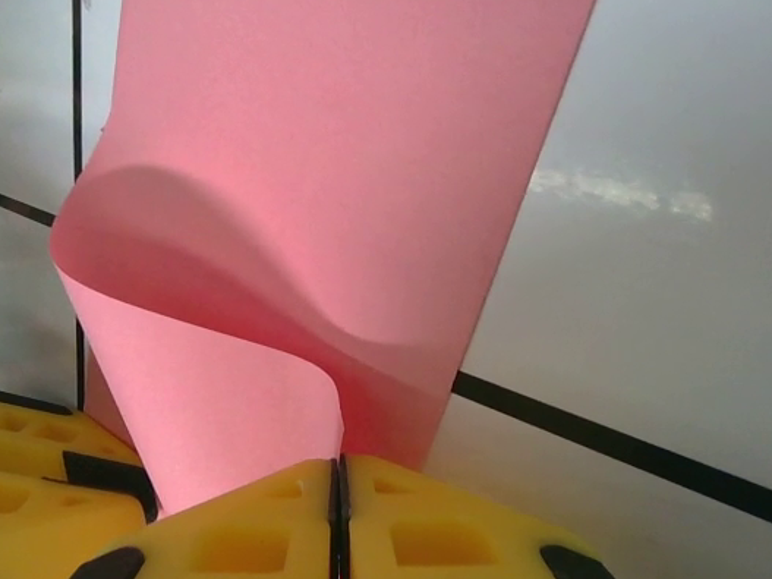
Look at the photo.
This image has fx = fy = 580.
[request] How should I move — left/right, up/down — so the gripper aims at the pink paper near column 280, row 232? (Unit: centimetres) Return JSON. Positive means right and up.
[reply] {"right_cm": -1.1, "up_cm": 3.3}
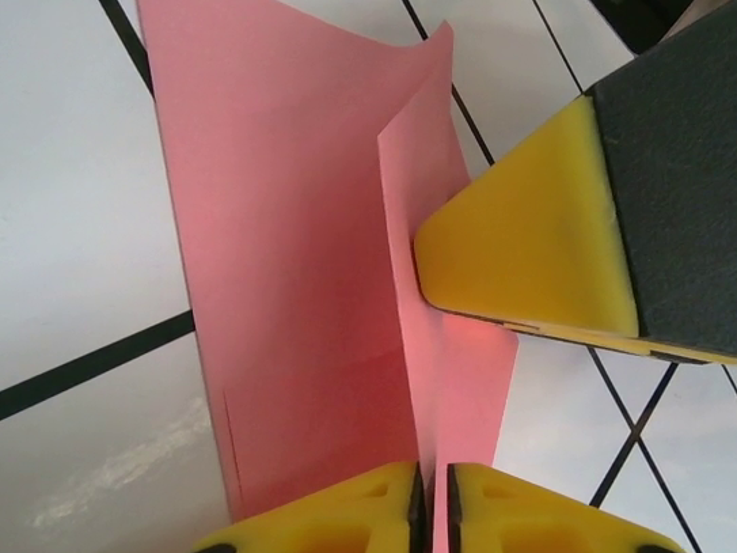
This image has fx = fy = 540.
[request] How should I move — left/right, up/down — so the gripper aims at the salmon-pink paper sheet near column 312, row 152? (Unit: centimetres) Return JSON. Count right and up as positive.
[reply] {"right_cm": -3.1, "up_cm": 4.4}
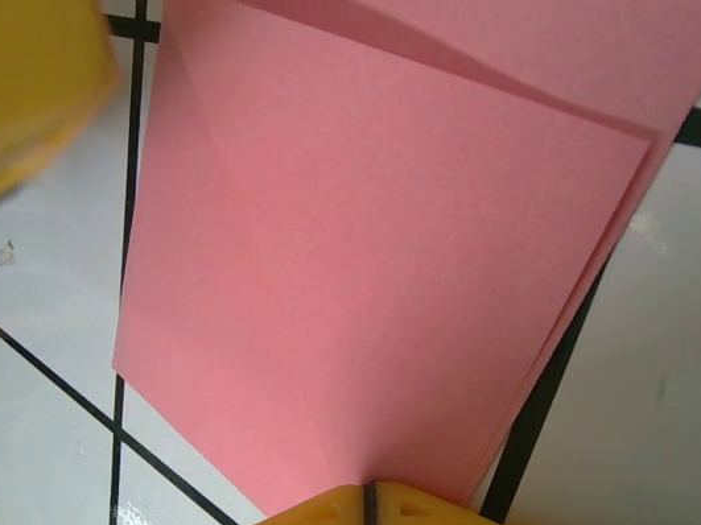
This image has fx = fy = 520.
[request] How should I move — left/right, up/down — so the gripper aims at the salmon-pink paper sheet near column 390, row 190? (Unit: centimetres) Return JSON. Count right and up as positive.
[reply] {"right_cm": 0.2, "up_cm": 5.4}
